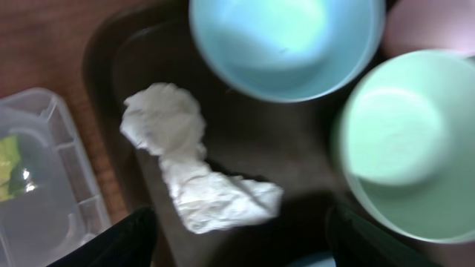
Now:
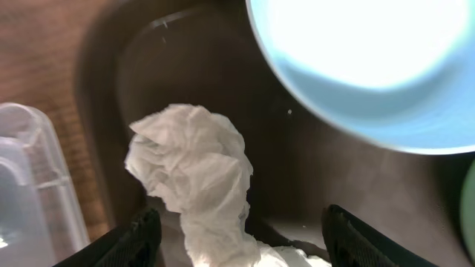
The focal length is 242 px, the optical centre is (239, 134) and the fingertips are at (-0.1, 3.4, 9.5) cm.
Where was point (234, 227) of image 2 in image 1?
[193, 159]
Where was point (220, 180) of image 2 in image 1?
[183, 129]
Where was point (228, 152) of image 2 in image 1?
[188, 112]
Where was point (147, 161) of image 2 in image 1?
[136, 123]
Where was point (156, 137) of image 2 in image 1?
[142, 106]
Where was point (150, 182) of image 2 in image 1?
[138, 138]
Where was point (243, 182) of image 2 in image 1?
[197, 130]
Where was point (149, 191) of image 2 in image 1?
[138, 144]
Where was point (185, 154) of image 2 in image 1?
[161, 115]
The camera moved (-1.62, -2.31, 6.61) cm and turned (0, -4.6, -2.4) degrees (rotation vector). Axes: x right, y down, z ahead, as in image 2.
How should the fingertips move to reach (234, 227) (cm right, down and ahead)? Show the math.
Match in image 1: (193, 159)
Lens distortion: small
Corrected for the turn = (193, 159) rotated by (0, 4.6, 2.4) degrees = (212, 157)
Parallax in y = 157 - 227 = -70 px
Pixels from centre = 157 - 134 = 23 px
Depth = (focal length × move down - pixels from centre × move ahead) / parallax = (242 × (-2.31) - 23 × 6.61) / (-70) = (-559.02 - 152.03) / (-70) = -711.05 / (-70) = 10.2 cm
Right of the camera = (x - centre x) × depth / focal length = (234 - 239) × 10.2 / 242 = -0.2 cm
Down from the camera = (y - centre y) × depth / focal length = (227 - 134) × 10.2 / 242 = 3.9 cm
Offset = (right, down, depth) - fingertips = (-0.2, 3.9, 10.2) - (-0.1, 3.4, 9.5) = (-0.1, 0.5, 0.7) cm
Between the fingers? yes
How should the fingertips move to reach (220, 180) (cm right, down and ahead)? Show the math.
Match in image 1: (183, 129)
Lens distortion: small
Corrected for the turn = (183, 129) rotated by (0, 4.6, 2.4) degrees = (203, 127)
Parallax in y = 127 - 180 = -53 px
Pixels from centre = 127 - 134 = -7 px
Depth = (focal length × move down - pixels from centre × move ahead) / parallax = (242 × (-2.31) - (-7) × 6.61) / (-53) = (-559.02 - (-46.27)) / (-53) = -512.75 / (-53) = 9.7 cm
Right of the camera = (x - centre x) × depth / focal length = (220 - 239) × 9.7 / 242 = -0.8 cm
Down from the camera = (y - centre y) × depth / focal length = (180 - 134) × 9.7 / 242 = 1.8 cm
Offset = (right, down, depth) - fingertips = (-0.8, 1.8, 9.7) - (-0.1, 3.4, 9.5) = (-0.7, -1.6, 0.2) cm
Between the fingers? maybe
